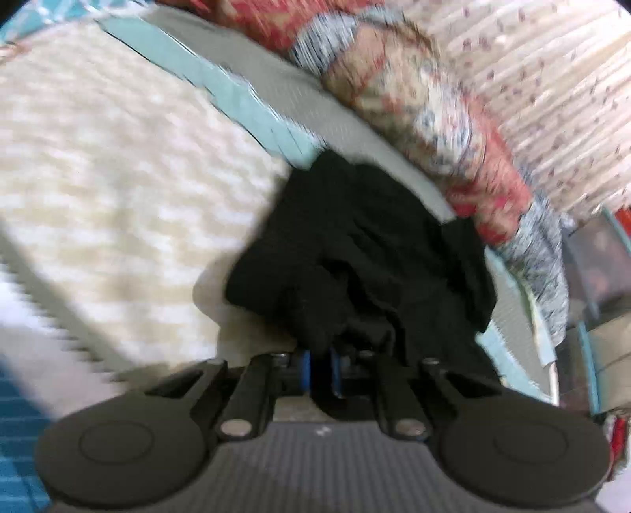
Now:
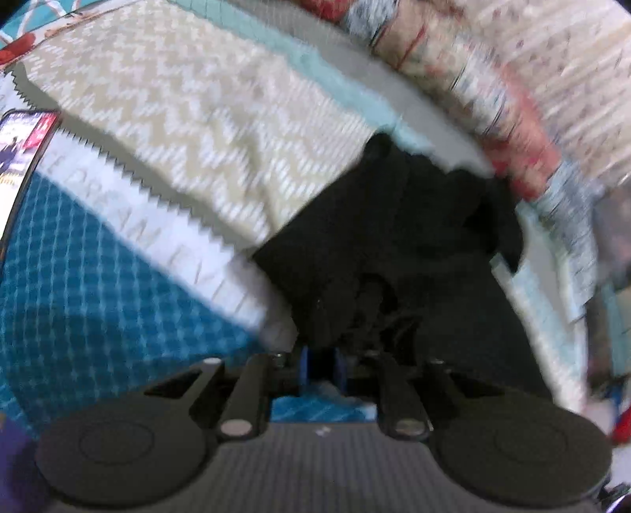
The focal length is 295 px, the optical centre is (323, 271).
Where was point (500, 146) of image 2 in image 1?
[466, 189]
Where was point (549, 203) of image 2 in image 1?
[519, 245]
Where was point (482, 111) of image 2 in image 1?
[447, 148]
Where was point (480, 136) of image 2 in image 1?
[444, 178]
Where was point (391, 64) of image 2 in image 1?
[343, 99]
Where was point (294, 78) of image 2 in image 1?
[211, 120]
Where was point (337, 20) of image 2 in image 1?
[286, 51]
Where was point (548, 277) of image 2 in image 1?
[519, 325]
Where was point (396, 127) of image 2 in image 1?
hidden
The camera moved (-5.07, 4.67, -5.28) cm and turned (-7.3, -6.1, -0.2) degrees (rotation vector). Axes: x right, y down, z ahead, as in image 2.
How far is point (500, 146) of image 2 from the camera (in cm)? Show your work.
Match in image 1: (466, 189)
Lens distortion: too large to triangulate
Depth ≈ 56.4 cm
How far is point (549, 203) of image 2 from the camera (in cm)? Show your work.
Match in image 1: (519, 245)
Lens distortion: too large to triangulate
Depth ≈ 63.9 cm
